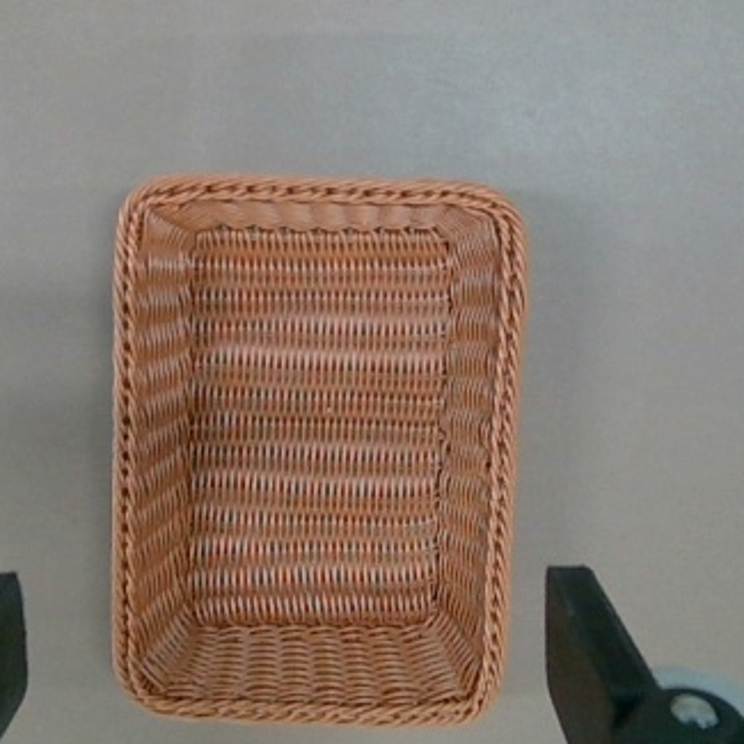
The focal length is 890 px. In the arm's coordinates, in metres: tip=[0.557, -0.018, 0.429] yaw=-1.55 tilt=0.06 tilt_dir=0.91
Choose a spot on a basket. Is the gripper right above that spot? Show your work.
Basket: at (321, 328)
Where the gripper would land: (353, 303)
Error right in the image ≈ -0.021 m
Error up in the image ≈ -0.016 m
Image right, in the arm's axes = (cos(yaw), sin(yaw)) = (cos(-1.55), sin(-1.55)) = (0.021, -1.000)
Image up, in the arm's axes = (-sin(yaw), cos(yaw)) = (1.000, 0.021)
Move = error right × image right + error up × image up = -0.021 × (0.021, -1.000) + (-0.016) × (1.000, 0.021) = (-0.016, 0.021) m
Goal = tip + move = (0.557, -0.018) + (-0.016, 0.021) = (0.541, 0.003) m
Length of the move = √((-0.016)² + 0.021²) = 0.026 m
Lined up (within 0.02 m)? 0.026 ≥ 0.02, so no
